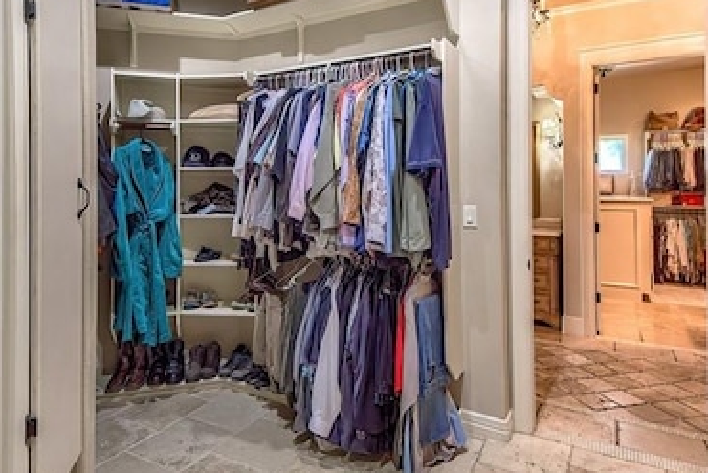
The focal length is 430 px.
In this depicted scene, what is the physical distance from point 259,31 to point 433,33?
1.17 m

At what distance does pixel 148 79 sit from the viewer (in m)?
2.70

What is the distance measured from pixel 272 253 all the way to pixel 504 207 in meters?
1.26

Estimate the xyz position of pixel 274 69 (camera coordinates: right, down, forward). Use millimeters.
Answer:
(-496, -1048, 2489)

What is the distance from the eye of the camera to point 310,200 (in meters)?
2.01

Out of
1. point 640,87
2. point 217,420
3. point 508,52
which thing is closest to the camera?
point 508,52

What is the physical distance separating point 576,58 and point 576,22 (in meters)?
0.33

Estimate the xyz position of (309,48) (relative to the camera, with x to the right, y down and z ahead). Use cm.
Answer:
(-28, -118, 249)

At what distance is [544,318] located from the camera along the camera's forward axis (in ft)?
13.5

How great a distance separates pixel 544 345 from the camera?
369 centimetres

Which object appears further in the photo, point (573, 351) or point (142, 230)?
point (573, 351)

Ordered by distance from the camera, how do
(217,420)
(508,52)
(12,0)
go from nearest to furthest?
(12,0) < (508,52) < (217,420)

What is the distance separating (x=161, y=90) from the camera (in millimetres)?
2798

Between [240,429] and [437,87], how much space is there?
6.56ft

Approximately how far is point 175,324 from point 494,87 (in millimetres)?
2443

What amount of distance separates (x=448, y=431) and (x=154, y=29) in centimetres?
287

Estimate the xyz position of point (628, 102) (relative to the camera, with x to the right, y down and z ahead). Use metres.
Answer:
(3.55, -1.80, 5.45)

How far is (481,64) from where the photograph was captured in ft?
6.82

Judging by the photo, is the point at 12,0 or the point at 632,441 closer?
the point at 12,0

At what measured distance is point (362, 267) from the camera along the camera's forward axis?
2.15 meters

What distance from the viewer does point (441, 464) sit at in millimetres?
2133

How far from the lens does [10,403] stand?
862 mm
